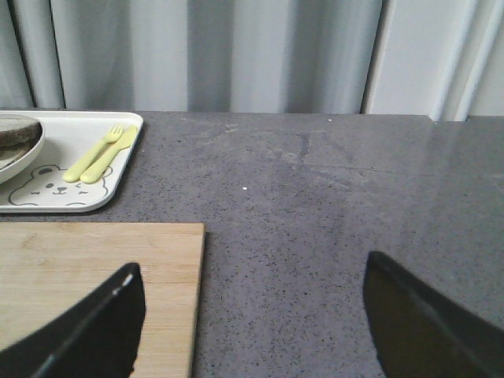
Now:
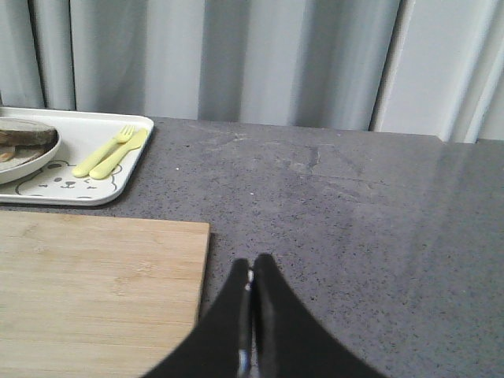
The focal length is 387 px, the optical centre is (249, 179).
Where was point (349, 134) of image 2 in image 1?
[340, 118]
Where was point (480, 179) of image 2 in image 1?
[470, 160]
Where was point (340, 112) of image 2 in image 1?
[330, 96]
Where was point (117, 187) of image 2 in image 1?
[108, 190]
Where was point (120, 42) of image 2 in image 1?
[105, 37]
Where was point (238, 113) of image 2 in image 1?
[228, 102]
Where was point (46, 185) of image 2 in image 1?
[38, 192]
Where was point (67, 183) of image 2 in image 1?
[58, 189]
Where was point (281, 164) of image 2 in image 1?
[273, 155]
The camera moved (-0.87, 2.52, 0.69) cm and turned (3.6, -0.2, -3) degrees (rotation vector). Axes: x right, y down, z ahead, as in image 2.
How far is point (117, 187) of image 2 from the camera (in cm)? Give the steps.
Same point in image 1: (108, 190)
Lens distortion: small
Corrected for the turn = (108, 190) rotated by (-3.6, 0.2, 3) degrees = (108, 207)
Shift in y = 207 − 187 = 20 px
Pixels from centre = 207 − 179 = 28 px
Depth = (focal length × move down − pixels from centre × move ahead) / shift = (387 × 2.52 − 28 × 0.69) / 20 = (975.24 − 19.32) / 20 = 955.92 / 20 = 47.8 cm
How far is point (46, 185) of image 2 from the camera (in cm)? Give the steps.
Same point in image 1: (38, 192)
Lens distortion: small
Corrected for the turn = (38, 192) rotated by (-3.6, 0.2, 3) degrees = (38, 205)
Shift in y = 205 − 185 = 20 px
Pixels from centre = 205 − 179 = 26 px
Depth = (focal length × move down − pixels from centre × move ahead) / shift = (387 × 2.52 − 26 × 0.69) / 20 = (975.24 − 17.94) / 20 = 957.3 / 20 = 47.9 cm
